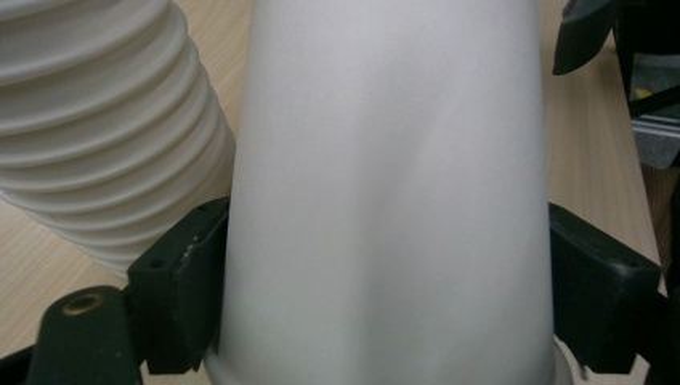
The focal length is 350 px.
### Is the spot at [48, 284] nearer the camera than the spot at [206, 16], or is it the reverse?
spot at [48, 284]

### For the spot at [223, 84] and the spot at [603, 344], whose distance to the camera is larger?
spot at [223, 84]

### Calculate the distance from the spot at [223, 84] to the spot at [576, 182]. In millimeters, please. No need to be exact. Digits only.
247

### Can you estimate how far the spot at [206, 16] is from the spot at [603, 344] (millimeters)? No need to be exact. Digits only.
379

### I'm wondering how far the spot at [515, 323] is from the spot at [48, 284]. In millimeters, please. No need to be exact. Digits only.
210

